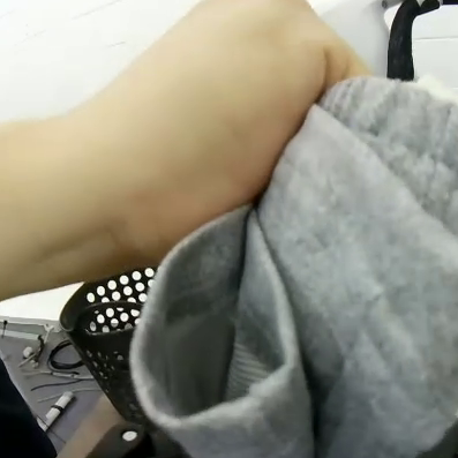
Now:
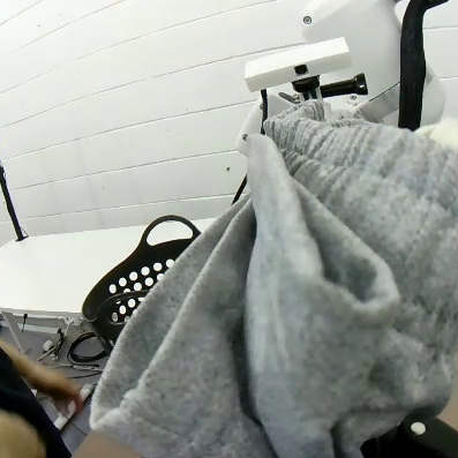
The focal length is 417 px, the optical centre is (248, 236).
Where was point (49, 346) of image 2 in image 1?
[29, 353]
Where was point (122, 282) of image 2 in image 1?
[101, 290]
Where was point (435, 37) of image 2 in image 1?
[419, 48]
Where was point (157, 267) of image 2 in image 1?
[136, 276]
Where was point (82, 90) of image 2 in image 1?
[66, 95]
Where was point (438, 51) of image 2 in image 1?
[424, 62]
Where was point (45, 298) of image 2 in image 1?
[24, 304]
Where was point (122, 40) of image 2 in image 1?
[108, 46]
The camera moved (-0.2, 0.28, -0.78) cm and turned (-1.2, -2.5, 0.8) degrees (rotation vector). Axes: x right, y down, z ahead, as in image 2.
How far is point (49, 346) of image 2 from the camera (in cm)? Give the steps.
Match in image 1: (29, 353)
Lens distortion: too large to triangulate
Depth by eye ≈ 240.0 cm
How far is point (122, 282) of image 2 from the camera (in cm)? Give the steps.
Match in image 1: (101, 290)
Lens distortion: too large to triangulate
Depth by eye ≈ 67.2 cm
